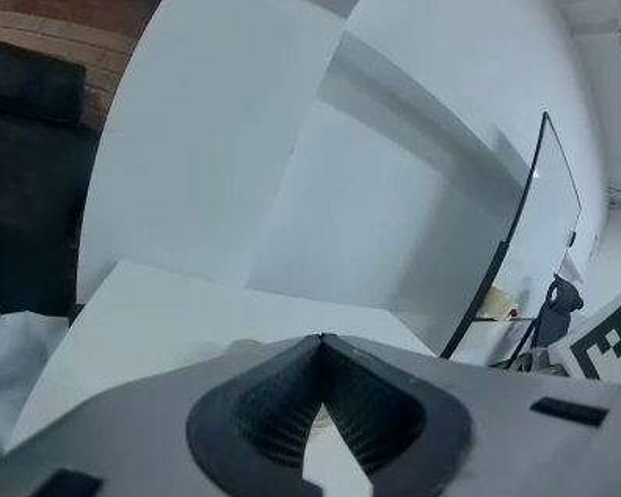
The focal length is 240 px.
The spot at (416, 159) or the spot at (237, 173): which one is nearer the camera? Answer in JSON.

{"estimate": "spot at (237, 173)"}

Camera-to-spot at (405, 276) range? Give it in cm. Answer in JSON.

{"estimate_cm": 102.6}

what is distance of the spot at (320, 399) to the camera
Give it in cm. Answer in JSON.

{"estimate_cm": 10.4}

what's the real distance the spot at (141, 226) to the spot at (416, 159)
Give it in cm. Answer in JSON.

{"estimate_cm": 90.9}

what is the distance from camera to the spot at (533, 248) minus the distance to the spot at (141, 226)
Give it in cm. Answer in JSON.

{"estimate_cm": 42.5}

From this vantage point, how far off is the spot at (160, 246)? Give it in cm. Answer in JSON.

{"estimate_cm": 48.5}

